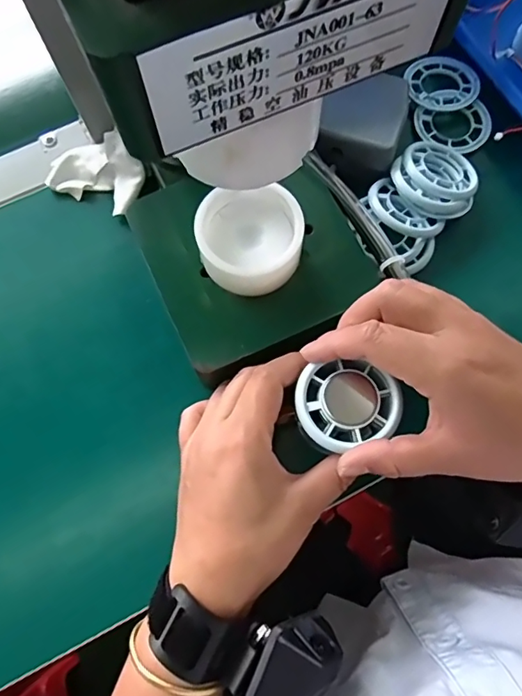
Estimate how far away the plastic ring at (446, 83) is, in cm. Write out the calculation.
Opposite edges: (403, 78), (479, 78)
Physical span ≈ 5.8 cm
Span in pixels = 479 - 403 = 76 px
Focal length ≈ 490 px
Distance from the camera = focal length · physical span / span in pixels = 490 · 5.8 / 76 = 37.4 cm
